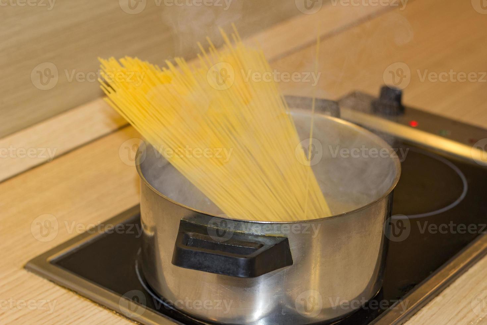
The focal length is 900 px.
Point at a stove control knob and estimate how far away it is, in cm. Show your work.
Pixel: (388, 101)
Opposite edges: (373, 111), (402, 94)
Size in pixels = √((402 - 373)² + (111 - 94)²) = 34 px
Real size ≈ 3.5 cm
Distance = focal length · real size / size in pixels = 900 · 3.5 / 34 = 92.6 cm
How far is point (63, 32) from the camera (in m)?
0.858
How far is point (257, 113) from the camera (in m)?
0.711
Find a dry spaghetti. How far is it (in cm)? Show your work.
Pixel: (220, 124)
Opposite edges: (111, 58), (329, 214)
Size in pixels = √((329 - 111)² + (214 - 58)²) = 268 px
Real size ≈ 20.9 cm
Distance = focal length · real size / size in pixels = 900 · 20.9 / 268 = 70.2 cm
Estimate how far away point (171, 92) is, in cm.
68.5
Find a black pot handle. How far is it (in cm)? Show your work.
Pixel: (229, 251)
Opposite edges: (174, 245), (291, 257)
Size in pixels = √((291 - 174)² + (257 - 245)²) = 118 px
Real size ≈ 7.9 cm
Distance = focal length · real size / size in pixels = 900 · 7.9 / 118 = 60.3 cm
